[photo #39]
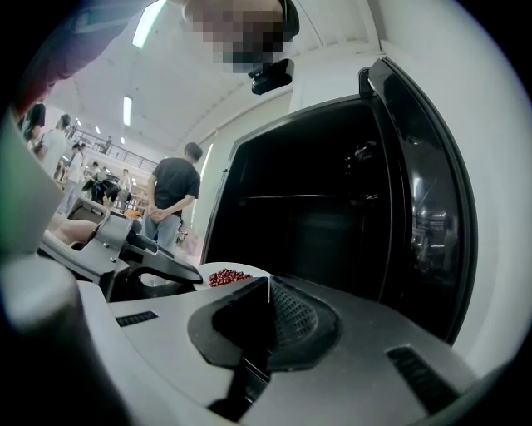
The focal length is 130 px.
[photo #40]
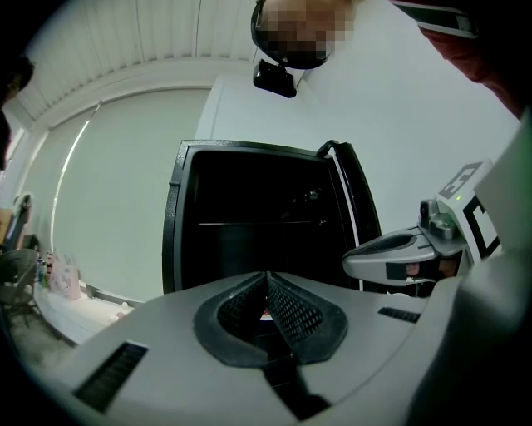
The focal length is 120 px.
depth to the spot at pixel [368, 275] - 11.6 centimetres.
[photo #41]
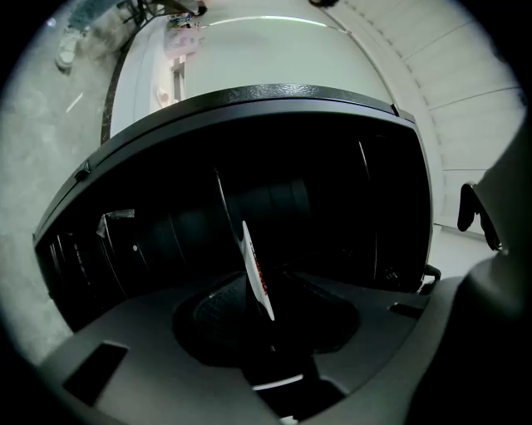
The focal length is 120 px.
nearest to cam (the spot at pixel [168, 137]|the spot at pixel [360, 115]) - The spot at pixel [168, 137].
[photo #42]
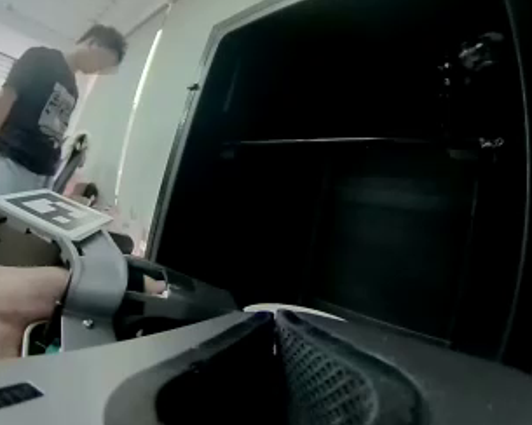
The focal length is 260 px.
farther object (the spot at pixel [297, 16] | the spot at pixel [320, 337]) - The spot at pixel [297, 16].
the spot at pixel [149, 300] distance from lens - 16.5 centimetres.
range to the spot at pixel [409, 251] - 45.5 centimetres.
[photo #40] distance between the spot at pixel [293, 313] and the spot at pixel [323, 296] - 2.4 centimetres.
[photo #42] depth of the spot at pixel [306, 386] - 9.3 centimetres.
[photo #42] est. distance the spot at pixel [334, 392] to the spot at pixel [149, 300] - 13.0 centimetres.
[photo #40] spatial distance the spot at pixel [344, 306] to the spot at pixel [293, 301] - 2.9 centimetres.
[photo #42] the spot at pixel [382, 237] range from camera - 48.9 centimetres.
